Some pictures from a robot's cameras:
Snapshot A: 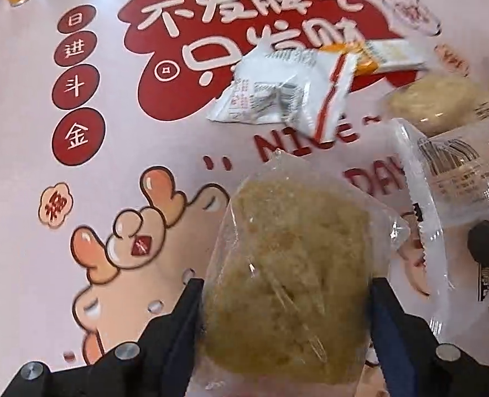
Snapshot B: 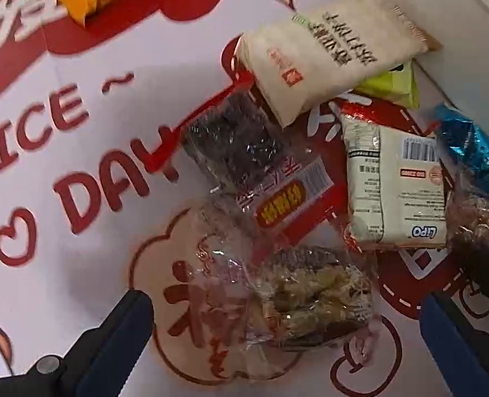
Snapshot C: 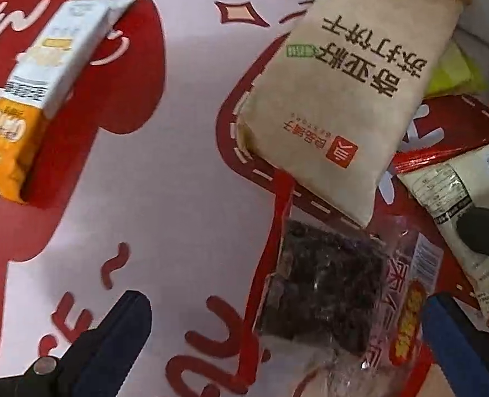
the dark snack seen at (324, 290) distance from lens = 10.5 centimeters
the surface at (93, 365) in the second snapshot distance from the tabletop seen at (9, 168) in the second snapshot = 14.0 centimeters
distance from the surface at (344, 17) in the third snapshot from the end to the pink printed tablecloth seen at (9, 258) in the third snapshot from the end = 43.9 centimeters
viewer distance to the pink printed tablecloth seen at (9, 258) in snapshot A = 23.2 centimeters
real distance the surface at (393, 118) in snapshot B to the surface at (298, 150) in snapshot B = 7.7 centimeters
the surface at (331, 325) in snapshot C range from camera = 10.1 centimeters
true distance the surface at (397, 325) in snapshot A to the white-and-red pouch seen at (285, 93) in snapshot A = 20.5 centimeters
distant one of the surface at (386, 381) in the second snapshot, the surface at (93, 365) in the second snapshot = The surface at (386, 381) in the second snapshot
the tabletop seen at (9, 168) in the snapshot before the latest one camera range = 15.8 centimeters
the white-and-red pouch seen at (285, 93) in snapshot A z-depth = 25.1 centimeters
